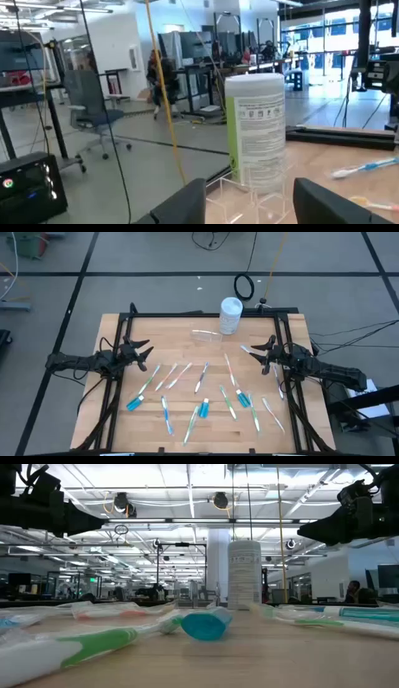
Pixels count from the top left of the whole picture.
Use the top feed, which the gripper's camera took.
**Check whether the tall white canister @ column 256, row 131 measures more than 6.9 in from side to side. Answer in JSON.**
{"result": false}

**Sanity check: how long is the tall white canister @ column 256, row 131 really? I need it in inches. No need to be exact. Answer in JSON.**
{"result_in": 8}

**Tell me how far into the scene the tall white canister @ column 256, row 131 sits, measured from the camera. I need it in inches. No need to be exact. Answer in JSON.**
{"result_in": 19}

